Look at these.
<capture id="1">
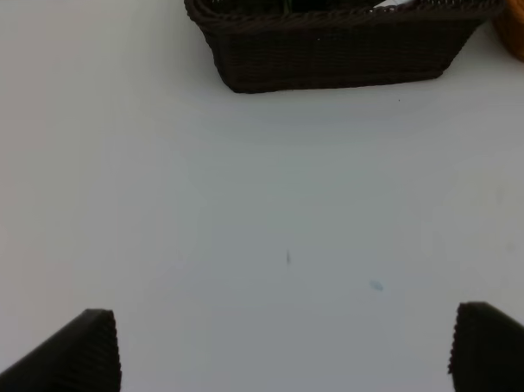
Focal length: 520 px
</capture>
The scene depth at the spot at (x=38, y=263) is 419 millimetres.
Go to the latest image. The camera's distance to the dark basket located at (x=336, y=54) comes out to 496 millimetres.
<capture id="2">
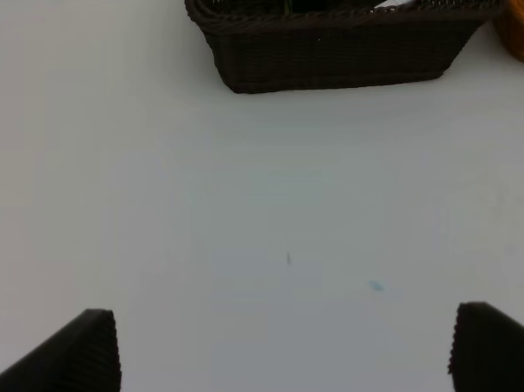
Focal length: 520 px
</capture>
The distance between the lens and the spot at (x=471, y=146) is 514 millimetres.
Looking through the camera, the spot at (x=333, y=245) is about 440 millimetres away.
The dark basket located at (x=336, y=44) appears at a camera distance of 483 millimetres.
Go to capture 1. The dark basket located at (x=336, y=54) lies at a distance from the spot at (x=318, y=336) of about 263 millimetres.
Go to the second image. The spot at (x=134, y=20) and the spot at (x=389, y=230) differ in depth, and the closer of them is the spot at (x=389, y=230).
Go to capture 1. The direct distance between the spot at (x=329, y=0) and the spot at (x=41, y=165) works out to 360 millimetres.
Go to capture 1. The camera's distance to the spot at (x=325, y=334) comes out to 395 millimetres.
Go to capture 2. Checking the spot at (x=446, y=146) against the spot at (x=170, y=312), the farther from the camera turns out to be the spot at (x=446, y=146).
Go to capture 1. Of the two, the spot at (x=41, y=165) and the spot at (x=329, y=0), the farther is the spot at (x=329, y=0).
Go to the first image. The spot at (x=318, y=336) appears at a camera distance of 394 millimetres.
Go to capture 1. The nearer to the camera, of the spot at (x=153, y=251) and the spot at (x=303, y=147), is the spot at (x=153, y=251).
